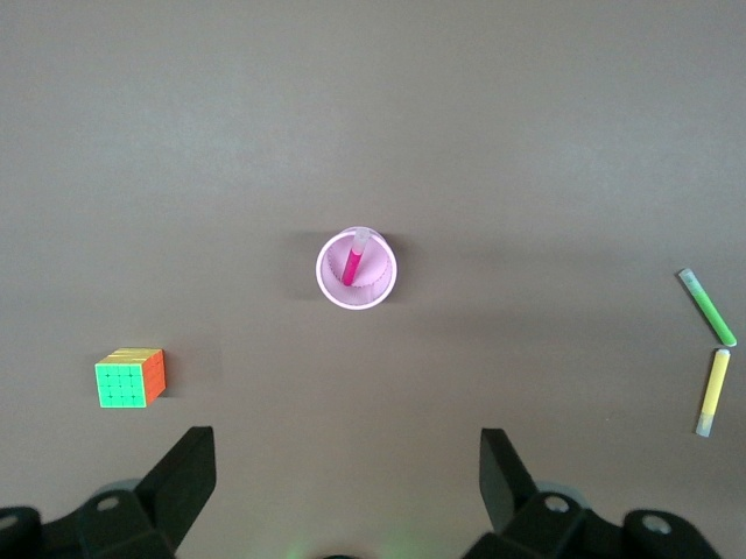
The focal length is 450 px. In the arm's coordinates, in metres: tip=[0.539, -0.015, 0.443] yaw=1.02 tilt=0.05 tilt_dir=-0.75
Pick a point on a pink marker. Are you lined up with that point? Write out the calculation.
Pink marker: at (361, 233)
Where the gripper would land: (371, 291)
Error right in the picture ≈ -0.008 m
Error up in the picture ≈ 0.074 m
Picture right, in the arm's axes = (cos(yaw), sin(yaw)) = (cos(1.02), sin(1.02)) = (0.523, 0.852)
Picture up, in the arm's axes = (-sin(yaw), cos(yaw)) = (-0.852, 0.523)
Move = error right × picture right + error up × picture up = -0.008 × (0.523, 0.852) + 0.074 × (-0.852, 0.523) = (-0.067, 0.032) m
Target = tip + move = (0.539, -0.015) + (-0.067, 0.032) = (0.472, 0.017) m
Length of the move = √((-0.067)² + 0.032²) = 0.074 m
Lined up (within 0.02 m)? 0.074 ≥ 0.02, so no
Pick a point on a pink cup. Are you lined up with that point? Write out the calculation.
Pink cup: at (374, 280)
Where the gripper would land: (371, 291)
Error right in the picture ≈ 0.003 m
Error up in the picture ≈ 0.010 m
Picture right, in the arm's axes = (cos(yaw), sin(yaw)) = (cos(1.02), sin(1.02)) = (0.523, 0.852)
Picture up, in the arm's axes = (-sin(yaw), cos(yaw)) = (-0.852, 0.523)
Move = error right × picture right + error up × picture up = 0.003 × (0.523, 0.852) + 0.010 × (-0.852, 0.523) = (-0.007, 0.008) m
Target = tip + move = (0.539, -0.015) + (-0.007, 0.008) = (0.532, -0.007) m
Length of the move = √((-0.007)² + 0.008²) = 0.011 m
Lined up (within 0.02 m)? 0.011 < 0.02, so yes
